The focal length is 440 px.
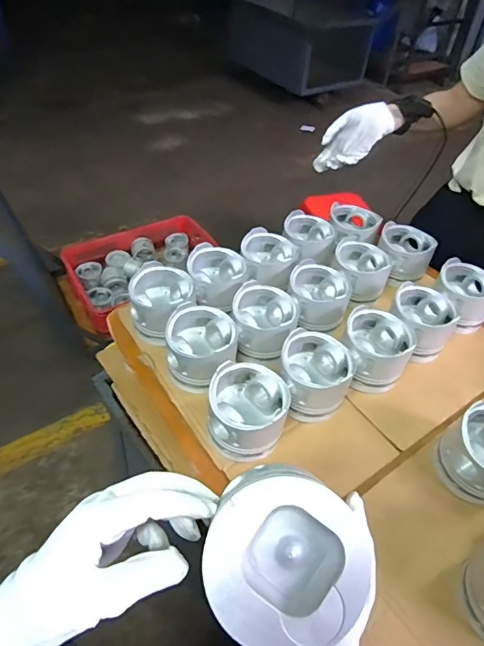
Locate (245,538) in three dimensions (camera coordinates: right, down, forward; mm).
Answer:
(2, 135, 277)

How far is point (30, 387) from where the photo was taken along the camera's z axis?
71.12 inches

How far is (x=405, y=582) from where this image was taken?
0.500m

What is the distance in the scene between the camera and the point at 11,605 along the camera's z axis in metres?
0.277

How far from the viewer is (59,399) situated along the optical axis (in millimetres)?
1804

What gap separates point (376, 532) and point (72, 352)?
1574 millimetres

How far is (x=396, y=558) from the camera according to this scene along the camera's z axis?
20.09 inches

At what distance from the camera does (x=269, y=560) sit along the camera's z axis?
0.288 metres

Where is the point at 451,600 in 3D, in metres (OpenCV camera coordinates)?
(0.234, 0.310, 0.494)

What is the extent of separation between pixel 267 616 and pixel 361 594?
0.193ft

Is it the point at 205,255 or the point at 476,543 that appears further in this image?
the point at 205,255

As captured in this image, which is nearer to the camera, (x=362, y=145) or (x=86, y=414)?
(x=362, y=145)

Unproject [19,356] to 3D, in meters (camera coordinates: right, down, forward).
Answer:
(-0.918, 0.139, 1.829)

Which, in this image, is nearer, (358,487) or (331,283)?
(358,487)

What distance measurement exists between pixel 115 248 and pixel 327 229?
1275mm

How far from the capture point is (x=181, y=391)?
65.4 cm

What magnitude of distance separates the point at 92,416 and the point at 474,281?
52.39 inches

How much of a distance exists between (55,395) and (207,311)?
1.377 meters

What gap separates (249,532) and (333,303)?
0.479 metres

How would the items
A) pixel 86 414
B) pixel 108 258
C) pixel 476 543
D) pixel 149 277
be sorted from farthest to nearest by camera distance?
pixel 108 258, pixel 86 414, pixel 149 277, pixel 476 543

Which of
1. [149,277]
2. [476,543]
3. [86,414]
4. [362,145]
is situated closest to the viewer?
[476,543]

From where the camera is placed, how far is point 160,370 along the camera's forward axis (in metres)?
0.672

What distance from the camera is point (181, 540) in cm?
33.0
